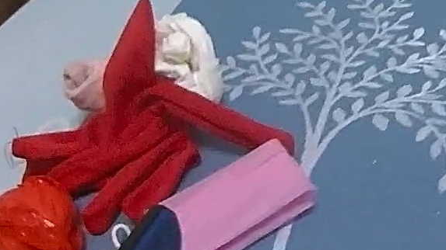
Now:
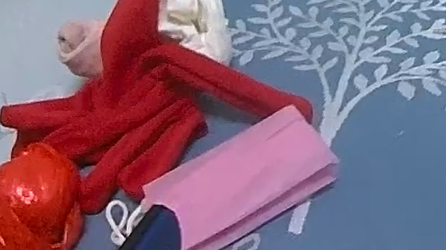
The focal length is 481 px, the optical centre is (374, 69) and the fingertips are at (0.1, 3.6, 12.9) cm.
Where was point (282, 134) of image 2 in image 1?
[267, 165]
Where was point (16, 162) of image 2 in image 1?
[24, 189]
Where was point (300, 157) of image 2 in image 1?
[283, 186]
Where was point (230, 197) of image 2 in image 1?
[222, 221]
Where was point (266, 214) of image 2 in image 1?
[253, 235]
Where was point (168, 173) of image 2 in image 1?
[166, 200]
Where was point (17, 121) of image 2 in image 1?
[27, 152]
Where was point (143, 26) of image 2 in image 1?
[141, 66]
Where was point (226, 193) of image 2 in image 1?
[218, 217]
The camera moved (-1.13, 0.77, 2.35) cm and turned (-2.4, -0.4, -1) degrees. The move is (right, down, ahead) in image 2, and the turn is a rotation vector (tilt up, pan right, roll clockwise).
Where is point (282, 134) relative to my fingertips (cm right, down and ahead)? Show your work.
Match in image 1: (267, 165)
Lens distortion: too large to triangulate
Depth ≈ 19.3 cm
Right of the camera = (x − centre x) × depth ÷ focal length = (282 − 374) × 19.3 ÷ 481 = -3.7 cm
Down from the camera = (y − centre y) × depth ÷ focal length = (134 − 69) × 19.3 ÷ 481 = 2.6 cm
Offset = (right, down, depth) − fingertips = (-3.7, 2.6, 19.3) − (0.1, 3.6, 12.9) = (-3.8, -1.0, 6.4) cm
Between the fingers? no
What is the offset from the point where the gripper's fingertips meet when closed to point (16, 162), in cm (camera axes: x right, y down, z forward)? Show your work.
Match in image 1: (24, 189)
Lens distortion: too large to triangulate
Depth ≈ 17.0 cm
Right of the camera ≈ -16.2 cm
Down from the camera ≈ 4.2 cm
Offset = (right, down, depth) − fingertips = (-16.2, 4.2, 17.0) − (0.1, 3.6, 12.9) = (-16.3, 0.6, 4.1) cm
Between the fingers? no
